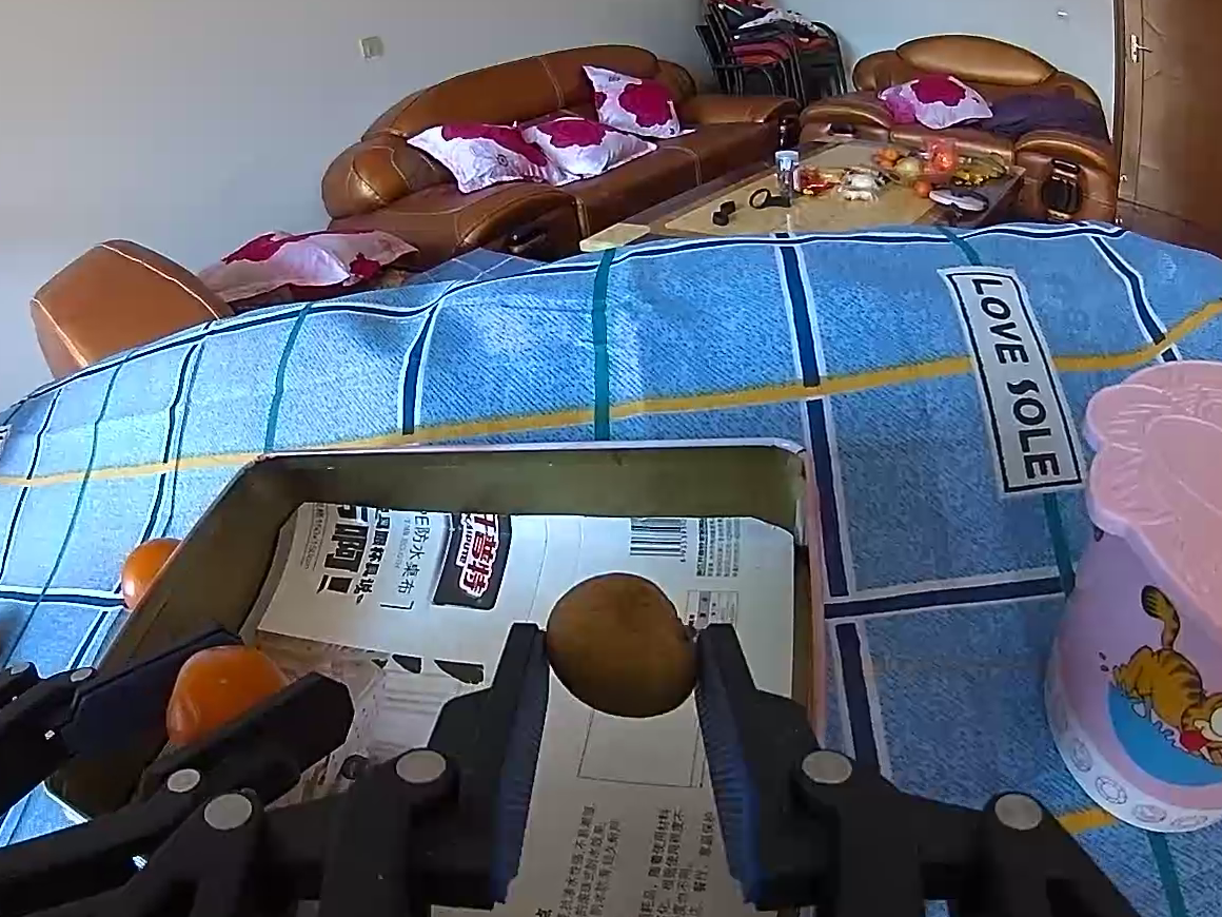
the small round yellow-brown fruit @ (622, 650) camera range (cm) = 11
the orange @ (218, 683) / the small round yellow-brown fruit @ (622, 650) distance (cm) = 9
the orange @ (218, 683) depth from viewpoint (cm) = 12
